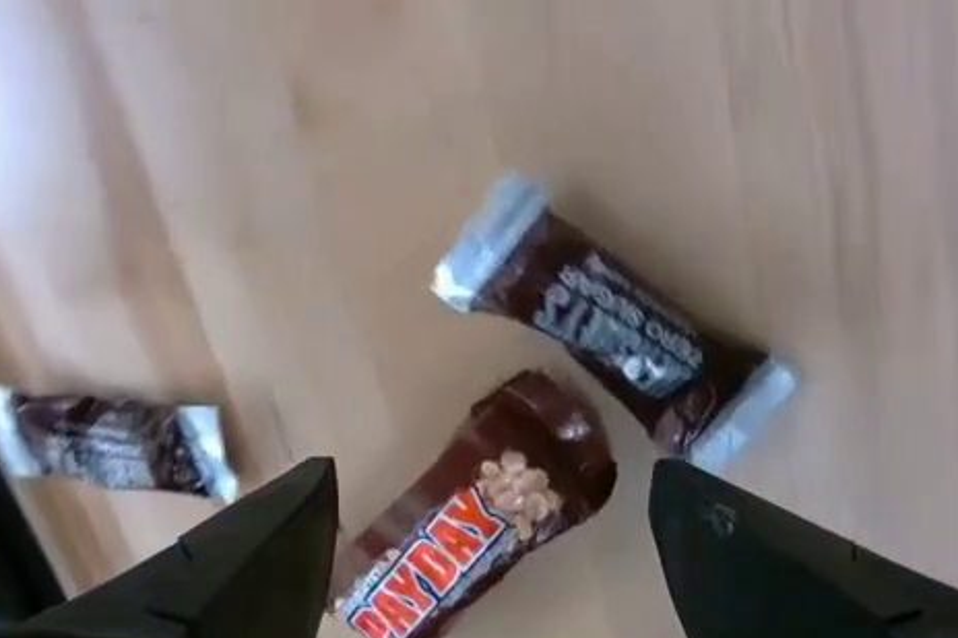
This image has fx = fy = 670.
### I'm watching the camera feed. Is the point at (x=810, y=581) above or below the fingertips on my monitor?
below

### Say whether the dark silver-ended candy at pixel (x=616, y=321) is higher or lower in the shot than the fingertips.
higher

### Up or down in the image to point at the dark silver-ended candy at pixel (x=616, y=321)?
up

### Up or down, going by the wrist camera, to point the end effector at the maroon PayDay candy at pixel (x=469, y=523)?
down

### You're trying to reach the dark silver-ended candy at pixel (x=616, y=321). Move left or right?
right

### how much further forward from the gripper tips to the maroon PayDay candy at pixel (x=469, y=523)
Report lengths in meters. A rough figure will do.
approximately 0.04 m

